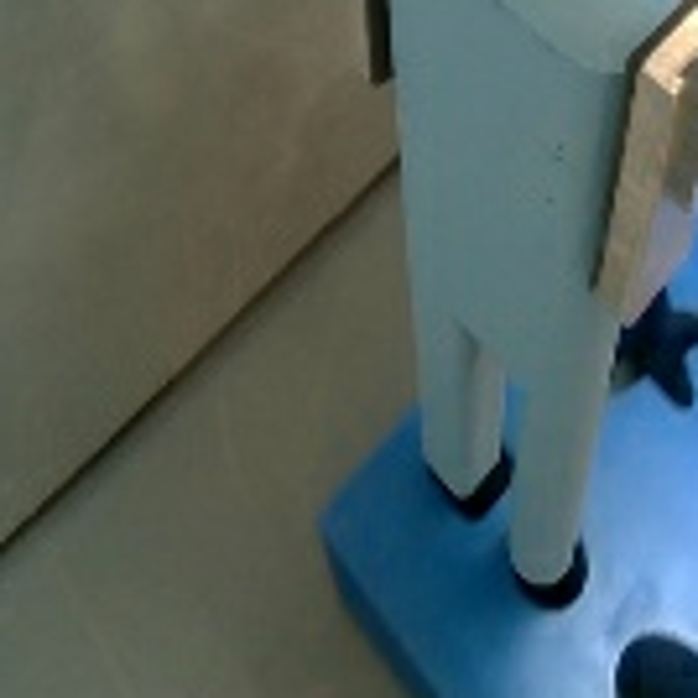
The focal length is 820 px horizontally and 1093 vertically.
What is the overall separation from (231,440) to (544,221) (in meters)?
0.216

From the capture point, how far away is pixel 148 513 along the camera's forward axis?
327 millimetres

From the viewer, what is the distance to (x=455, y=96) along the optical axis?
14.4cm

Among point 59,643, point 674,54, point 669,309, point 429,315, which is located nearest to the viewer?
point 674,54

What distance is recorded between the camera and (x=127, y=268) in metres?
0.330

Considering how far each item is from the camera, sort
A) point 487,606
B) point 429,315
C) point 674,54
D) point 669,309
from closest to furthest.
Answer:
point 674,54, point 429,315, point 487,606, point 669,309

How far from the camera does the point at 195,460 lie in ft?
1.098

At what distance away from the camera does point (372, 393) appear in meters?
0.337

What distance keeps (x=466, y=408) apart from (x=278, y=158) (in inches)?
6.65

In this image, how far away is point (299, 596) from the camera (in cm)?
30.6

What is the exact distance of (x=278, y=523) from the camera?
31.9 centimetres

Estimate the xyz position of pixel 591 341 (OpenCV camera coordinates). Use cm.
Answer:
(4.7, -0.1, 15.5)

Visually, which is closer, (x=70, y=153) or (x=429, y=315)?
(x=429, y=315)

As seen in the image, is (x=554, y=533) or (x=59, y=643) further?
(x=59, y=643)

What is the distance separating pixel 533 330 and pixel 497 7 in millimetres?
55

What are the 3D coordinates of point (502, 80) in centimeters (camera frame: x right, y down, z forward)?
(2.5, -3.3, 13.0)

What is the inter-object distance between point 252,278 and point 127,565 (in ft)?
0.326

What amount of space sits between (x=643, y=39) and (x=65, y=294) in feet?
0.839

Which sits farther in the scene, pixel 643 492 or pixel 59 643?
pixel 59 643

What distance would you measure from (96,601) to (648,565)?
0.649ft

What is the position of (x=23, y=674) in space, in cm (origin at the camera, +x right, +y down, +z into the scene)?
(-11.3, 8.6, 30.7)

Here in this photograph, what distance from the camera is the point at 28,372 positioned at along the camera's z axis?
319 millimetres

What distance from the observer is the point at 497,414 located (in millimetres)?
227
